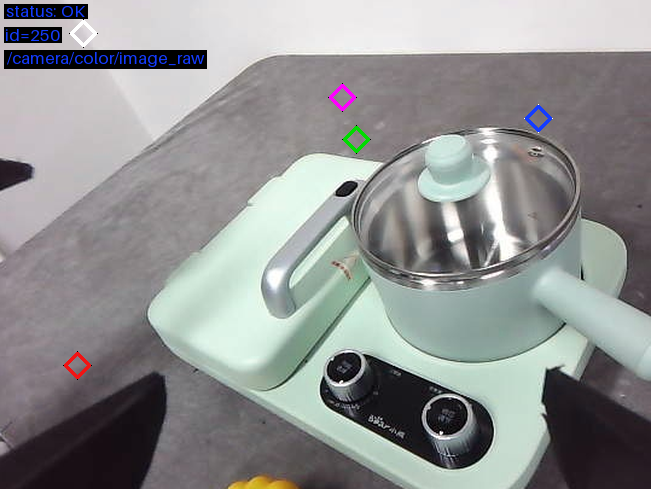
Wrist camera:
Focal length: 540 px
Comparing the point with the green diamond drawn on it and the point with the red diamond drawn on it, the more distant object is the point with the green diamond drawn on it.
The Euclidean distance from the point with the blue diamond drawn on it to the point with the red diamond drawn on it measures 60 cm.
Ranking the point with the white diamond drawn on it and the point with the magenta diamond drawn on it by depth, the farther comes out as the point with the white diamond drawn on it.
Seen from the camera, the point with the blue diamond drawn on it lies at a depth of 65 cm.
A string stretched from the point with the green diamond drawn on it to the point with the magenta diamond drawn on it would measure 14 cm.
